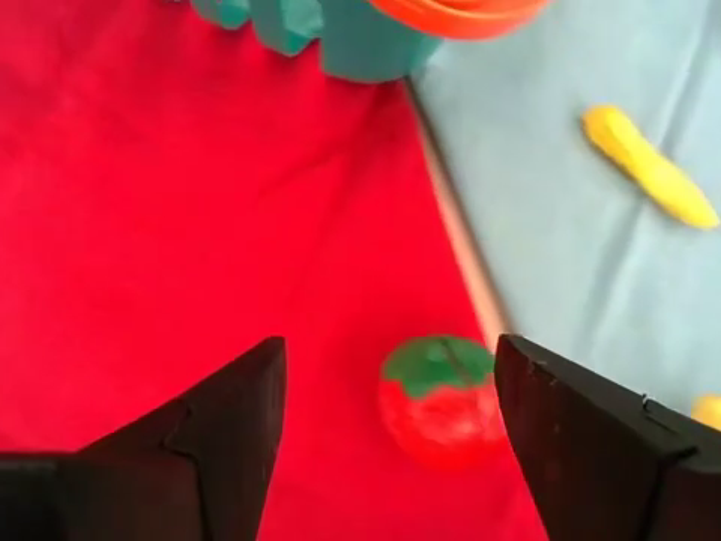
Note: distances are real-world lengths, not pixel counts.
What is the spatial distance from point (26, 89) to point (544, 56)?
0.710 ft

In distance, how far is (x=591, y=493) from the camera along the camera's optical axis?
70 millimetres

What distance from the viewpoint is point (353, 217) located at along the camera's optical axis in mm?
193

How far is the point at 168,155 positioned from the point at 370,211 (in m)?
0.082

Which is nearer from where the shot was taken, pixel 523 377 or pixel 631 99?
pixel 523 377

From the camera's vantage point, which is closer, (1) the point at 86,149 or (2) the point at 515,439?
(2) the point at 515,439

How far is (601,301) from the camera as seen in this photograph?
204mm

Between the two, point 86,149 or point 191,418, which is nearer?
point 191,418

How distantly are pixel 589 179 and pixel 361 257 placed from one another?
10.5 cm

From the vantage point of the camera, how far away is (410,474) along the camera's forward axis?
18.0cm

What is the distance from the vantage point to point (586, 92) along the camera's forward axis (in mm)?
219

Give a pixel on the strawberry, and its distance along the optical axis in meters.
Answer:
(440, 403), 0.153 meters

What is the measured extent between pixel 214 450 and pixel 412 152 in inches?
6.17

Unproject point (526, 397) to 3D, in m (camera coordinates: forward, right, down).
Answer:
(0.087, 0.029, 0.022)

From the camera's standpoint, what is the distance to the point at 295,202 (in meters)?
0.191

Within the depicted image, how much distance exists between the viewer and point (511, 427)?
0.093 metres

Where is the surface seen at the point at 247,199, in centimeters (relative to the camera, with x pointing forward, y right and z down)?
(18.9, -4.5, -2.8)

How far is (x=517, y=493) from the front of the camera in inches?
7.21
